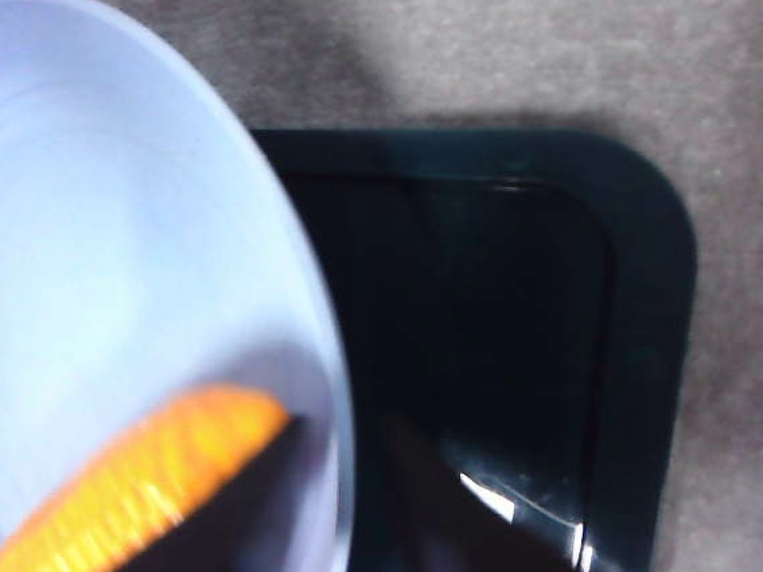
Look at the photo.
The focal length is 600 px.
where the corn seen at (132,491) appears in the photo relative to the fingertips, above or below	below
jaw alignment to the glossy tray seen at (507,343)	right by 3 cm; up by 2 cm
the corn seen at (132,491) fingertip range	4 cm
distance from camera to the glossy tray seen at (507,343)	12 cm
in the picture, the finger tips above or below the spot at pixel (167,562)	above
